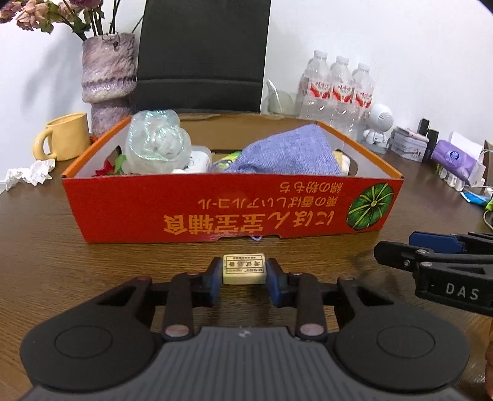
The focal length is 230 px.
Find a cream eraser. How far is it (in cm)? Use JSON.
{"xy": [244, 273], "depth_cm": 14.1}
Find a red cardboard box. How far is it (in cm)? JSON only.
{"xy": [231, 213], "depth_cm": 18.9}
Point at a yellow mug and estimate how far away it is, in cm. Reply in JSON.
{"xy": [66, 137], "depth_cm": 32.5}
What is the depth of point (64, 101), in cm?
45.2
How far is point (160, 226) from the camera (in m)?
0.19
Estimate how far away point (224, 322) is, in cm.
14.4
